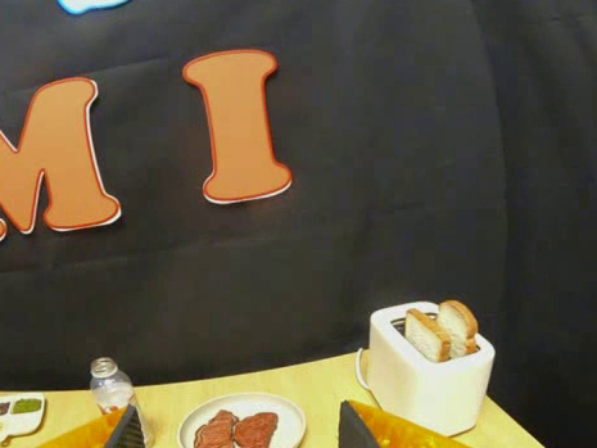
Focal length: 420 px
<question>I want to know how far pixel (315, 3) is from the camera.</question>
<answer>649 mm</answer>
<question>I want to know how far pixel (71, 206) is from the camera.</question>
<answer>630 mm</answer>
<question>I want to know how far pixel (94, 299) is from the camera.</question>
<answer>670 mm</answer>
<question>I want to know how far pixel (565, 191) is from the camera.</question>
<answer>658 mm</answer>
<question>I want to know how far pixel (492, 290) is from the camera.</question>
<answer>840 mm</answer>
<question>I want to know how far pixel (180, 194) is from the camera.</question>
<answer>667 mm</answer>
